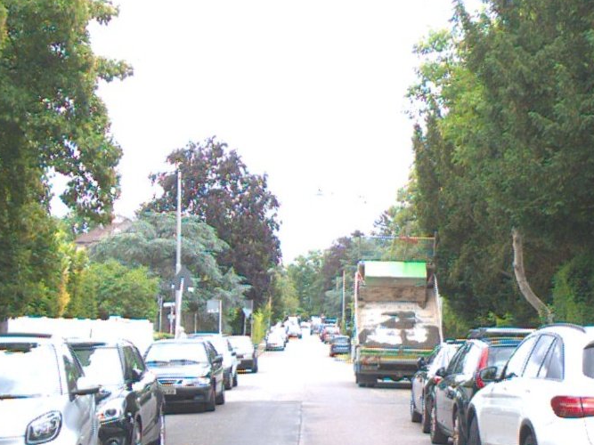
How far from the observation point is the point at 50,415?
11.8m

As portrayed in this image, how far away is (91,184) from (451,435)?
6.14m

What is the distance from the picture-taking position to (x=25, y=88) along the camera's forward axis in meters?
19.4

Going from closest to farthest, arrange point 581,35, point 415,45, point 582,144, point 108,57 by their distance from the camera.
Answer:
point 108,57
point 582,144
point 581,35
point 415,45

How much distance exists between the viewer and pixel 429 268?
43876mm

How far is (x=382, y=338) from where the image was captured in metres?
41.8

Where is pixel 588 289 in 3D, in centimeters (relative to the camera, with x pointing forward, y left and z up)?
(2958, -603, -131)

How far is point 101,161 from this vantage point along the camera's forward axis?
63.2 feet

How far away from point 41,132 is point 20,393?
7.61 meters

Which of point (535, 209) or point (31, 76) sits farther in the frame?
point (535, 209)

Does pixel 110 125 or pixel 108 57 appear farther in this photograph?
pixel 108 57

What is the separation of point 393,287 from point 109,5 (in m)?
23.9

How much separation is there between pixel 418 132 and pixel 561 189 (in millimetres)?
18428

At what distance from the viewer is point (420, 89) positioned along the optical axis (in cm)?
3535

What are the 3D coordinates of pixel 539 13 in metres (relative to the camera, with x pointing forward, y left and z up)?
(30.86, -5.17, 4.23)

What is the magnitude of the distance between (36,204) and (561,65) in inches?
419

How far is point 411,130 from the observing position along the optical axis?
145 ft

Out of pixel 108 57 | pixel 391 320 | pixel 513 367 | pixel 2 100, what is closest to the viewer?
pixel 513 367

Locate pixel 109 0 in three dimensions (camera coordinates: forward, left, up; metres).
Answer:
(20.63, 2.64, 2.97)

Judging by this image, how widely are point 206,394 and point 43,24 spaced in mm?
11289

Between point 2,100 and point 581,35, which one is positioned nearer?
point 2,100

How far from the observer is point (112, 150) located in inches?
756

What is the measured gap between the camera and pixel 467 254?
43.2m
